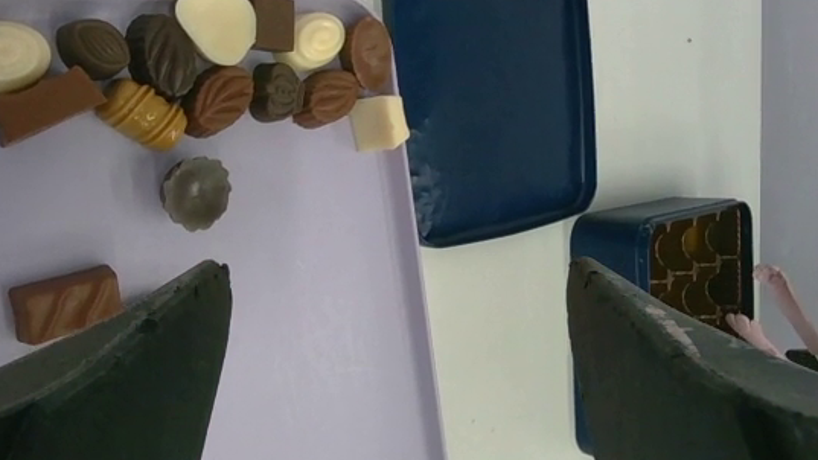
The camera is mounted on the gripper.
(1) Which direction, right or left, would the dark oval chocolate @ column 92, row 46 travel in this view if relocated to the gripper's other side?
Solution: right
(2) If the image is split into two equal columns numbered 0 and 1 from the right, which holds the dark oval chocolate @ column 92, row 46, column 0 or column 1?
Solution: column 1
